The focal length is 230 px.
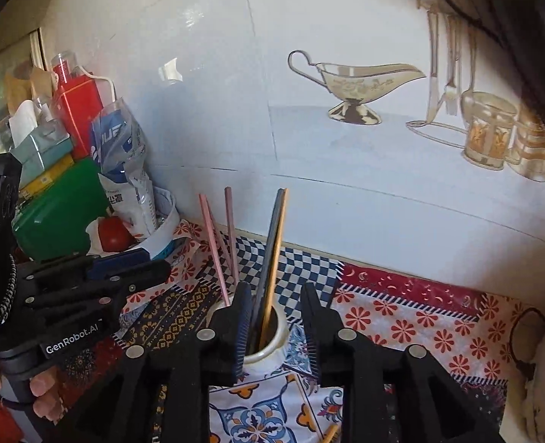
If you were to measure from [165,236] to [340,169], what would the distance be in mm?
318

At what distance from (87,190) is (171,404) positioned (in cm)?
52.8

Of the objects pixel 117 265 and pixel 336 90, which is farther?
pixel 336 90

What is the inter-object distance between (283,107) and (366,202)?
0.147m

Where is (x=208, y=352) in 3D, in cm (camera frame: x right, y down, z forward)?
(-2.3, 4.7, 7.3)

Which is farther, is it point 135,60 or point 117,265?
point 135,60

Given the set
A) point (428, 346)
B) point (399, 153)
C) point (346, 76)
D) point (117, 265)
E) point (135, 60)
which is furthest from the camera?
point (135, 60)

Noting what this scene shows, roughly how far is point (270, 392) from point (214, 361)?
24.6cm

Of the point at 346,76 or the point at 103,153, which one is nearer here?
the point at 346,76

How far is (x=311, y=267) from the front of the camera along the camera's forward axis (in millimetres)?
374

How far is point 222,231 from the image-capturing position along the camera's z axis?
1.455 ft

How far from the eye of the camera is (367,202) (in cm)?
26.6

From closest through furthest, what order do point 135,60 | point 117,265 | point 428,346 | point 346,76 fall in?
1. point 117,265
2. point 346,76
3. point 428,346
4. point 135,60

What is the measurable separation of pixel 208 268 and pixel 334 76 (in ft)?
1.233

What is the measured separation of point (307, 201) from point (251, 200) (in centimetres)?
9.6

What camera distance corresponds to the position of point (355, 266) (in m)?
0.328

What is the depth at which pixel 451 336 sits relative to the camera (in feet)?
0.796

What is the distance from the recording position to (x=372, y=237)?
0.968 ft

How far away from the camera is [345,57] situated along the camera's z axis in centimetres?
17.2

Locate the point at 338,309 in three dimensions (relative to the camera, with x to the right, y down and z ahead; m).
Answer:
(0.100, 0.131, 0.326)

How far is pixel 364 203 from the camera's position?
0.270 meters

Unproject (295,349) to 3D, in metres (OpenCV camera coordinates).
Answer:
(0.032, 0.177, 0.290)

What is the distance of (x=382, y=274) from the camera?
1.022ft
